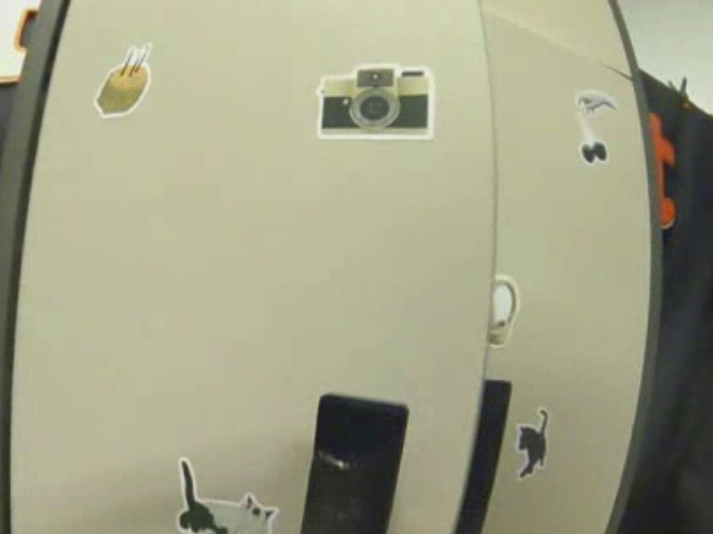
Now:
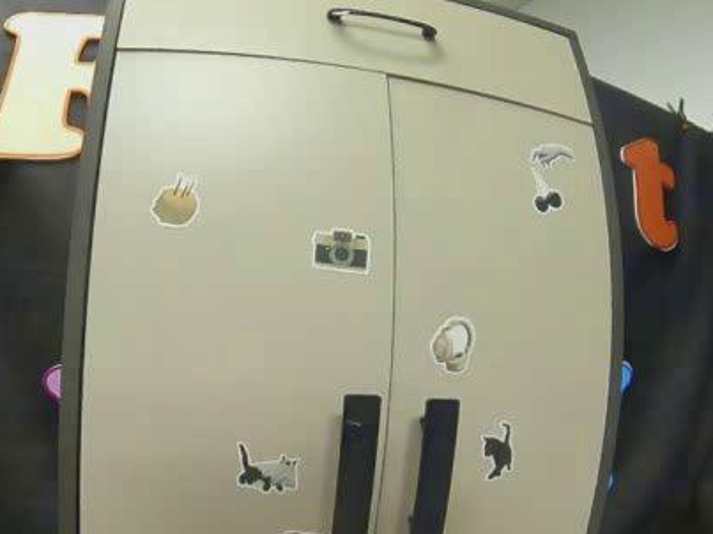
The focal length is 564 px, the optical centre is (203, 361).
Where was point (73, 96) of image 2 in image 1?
[27, 16]
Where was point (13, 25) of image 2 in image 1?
out of view
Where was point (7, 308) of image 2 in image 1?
out of view
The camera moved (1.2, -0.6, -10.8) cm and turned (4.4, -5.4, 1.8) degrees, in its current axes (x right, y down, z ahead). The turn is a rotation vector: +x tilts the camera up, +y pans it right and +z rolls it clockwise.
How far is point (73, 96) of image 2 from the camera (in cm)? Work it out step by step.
Same point in image 1: (27, 16)
Lens distortion: too large to triangulate
Depth ~ 73.1 cm
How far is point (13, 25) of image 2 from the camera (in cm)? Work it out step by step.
Same point in image 1: out of view, so can't triangulate
Depth ~ 70.4 cm
